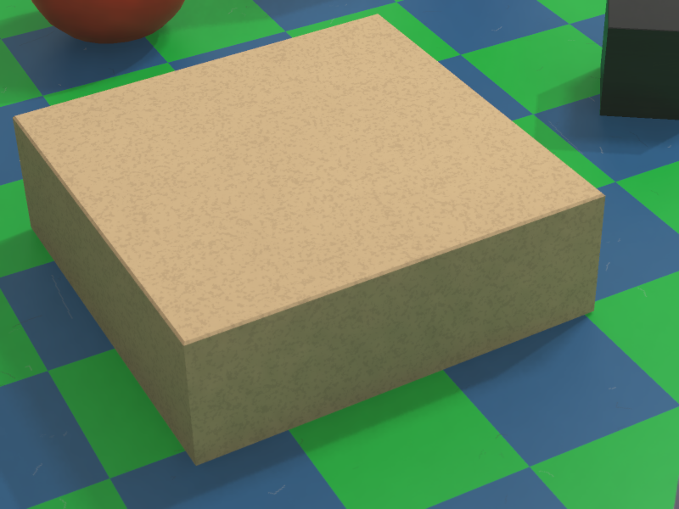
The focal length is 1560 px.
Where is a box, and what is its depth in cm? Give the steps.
Location: (304, 228)
Endpoints: (82, 300), (521, 129)
Size in pixels = √((521 − 82)² + (300 − 129)²) = 471 px
Real size ≈ 16.8 cm
Distance from the camera = focal length × real size ÷ size in pixels = 1560 × 16.8 ÷ 471 = 55.6 cm
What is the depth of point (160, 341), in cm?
48.4
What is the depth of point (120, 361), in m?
0.54
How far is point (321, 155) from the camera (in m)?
0.54
